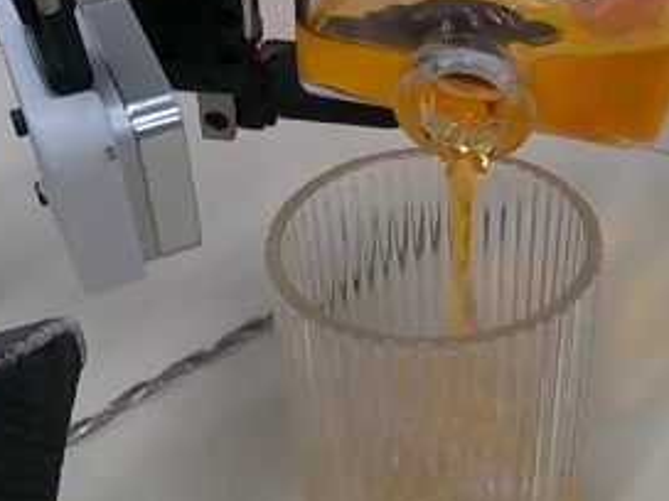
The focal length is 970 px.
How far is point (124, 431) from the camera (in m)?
0.287
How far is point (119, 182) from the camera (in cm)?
18.1
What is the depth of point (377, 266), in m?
0.226
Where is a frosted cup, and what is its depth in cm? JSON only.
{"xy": [436, 438], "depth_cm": 18.7}
